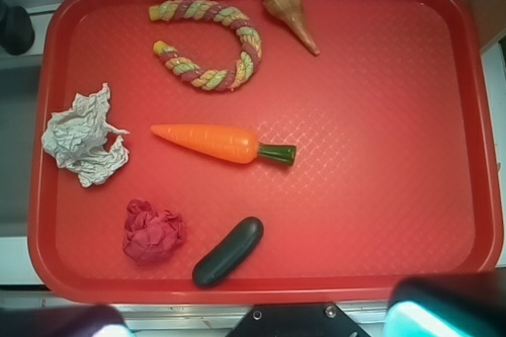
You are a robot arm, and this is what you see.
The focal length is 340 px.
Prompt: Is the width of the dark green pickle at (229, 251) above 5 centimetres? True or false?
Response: false

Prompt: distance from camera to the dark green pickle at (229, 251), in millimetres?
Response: 262 millimetres from the camera.

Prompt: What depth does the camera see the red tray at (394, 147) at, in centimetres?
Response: 29.4 centimetres from the camera.

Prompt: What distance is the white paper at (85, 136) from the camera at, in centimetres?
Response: 25.9 centimetres from the camera.

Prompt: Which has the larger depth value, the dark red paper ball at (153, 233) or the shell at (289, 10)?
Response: I think the shell.

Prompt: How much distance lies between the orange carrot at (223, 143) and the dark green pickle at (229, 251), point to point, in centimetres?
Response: That's roughly 8.8 centimetres.

